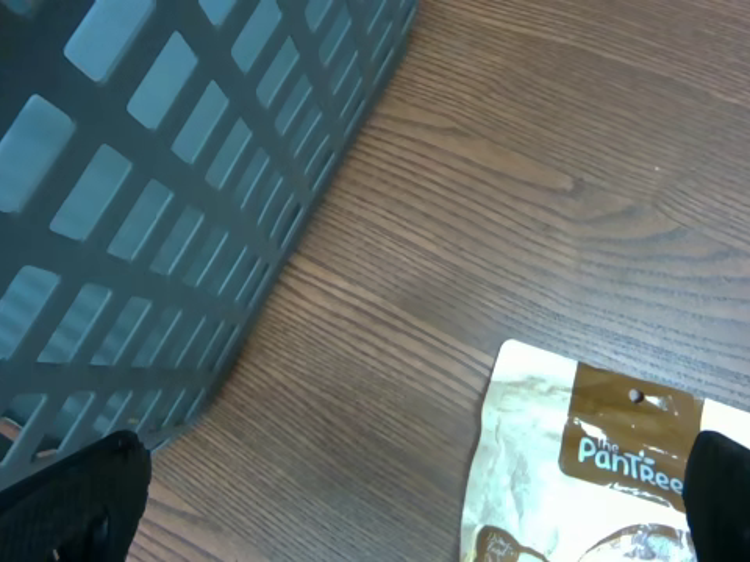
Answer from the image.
> If this photo were rotated 180 degrees, would the brown-and-cream Pantree snack pouch @ <591, 430> end up right of centre?
no
> Which way, left or right, should you tell someone standing behind the camera and facing the same way to turn so the grey basket @ <133, 125> is straight ahead?
left
> If you covered the half of the photo that does show the part of the grey basket @ <133, 125>, which half would stay visible, right or left?
right
